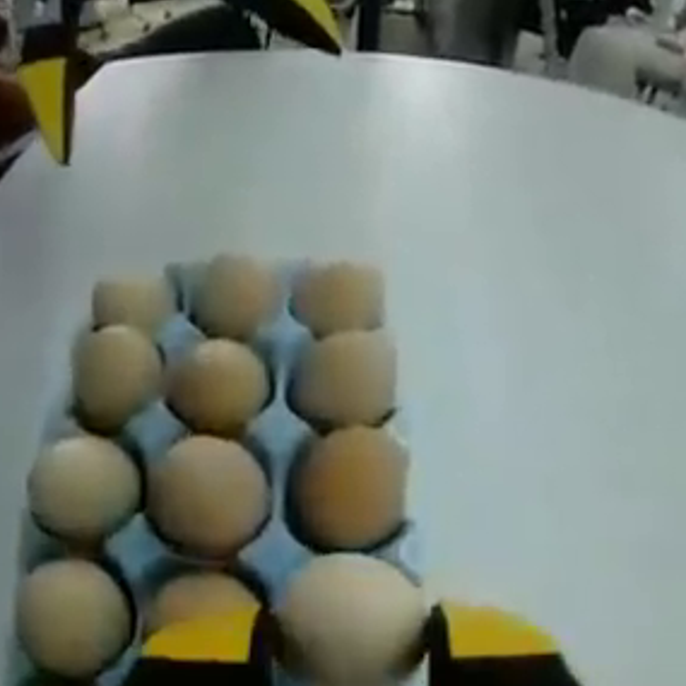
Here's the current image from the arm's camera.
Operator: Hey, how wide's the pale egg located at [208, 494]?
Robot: 38 mm
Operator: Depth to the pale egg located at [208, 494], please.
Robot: 148 mm
